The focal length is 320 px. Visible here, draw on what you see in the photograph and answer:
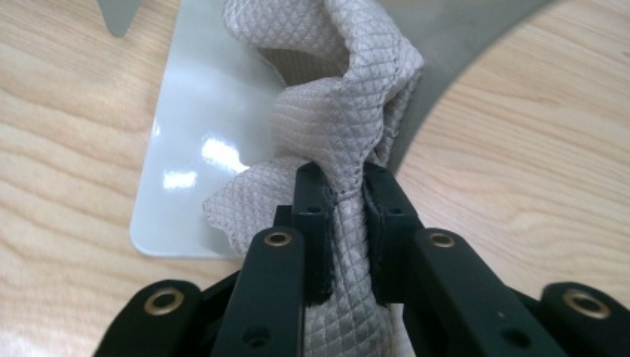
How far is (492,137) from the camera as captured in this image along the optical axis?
15.3cm

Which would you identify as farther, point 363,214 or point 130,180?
point 130,180

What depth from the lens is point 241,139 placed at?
132mm

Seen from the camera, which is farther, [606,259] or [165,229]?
[606,259]

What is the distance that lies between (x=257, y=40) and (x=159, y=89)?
4.9 centimetres

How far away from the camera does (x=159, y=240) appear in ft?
0.37

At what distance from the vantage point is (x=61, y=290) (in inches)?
4.00

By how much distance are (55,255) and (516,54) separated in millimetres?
232

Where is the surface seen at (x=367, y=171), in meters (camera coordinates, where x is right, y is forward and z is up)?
(0.016, 0.096, 0.002)

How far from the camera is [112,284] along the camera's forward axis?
10.4 centimetres

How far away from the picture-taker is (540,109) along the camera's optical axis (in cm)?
16.5

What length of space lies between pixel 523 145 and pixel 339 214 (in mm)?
118

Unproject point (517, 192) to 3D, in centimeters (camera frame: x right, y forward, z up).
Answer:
(9.0, 14.3, -0.6)

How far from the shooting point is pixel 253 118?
137 millimetres

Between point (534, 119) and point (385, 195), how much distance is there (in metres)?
0.12

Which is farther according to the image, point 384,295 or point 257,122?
point 257,122

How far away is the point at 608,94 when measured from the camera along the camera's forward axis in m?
0.18

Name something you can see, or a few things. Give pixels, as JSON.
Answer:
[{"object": "bunched grey quilted cloth", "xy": [335, 112]}]
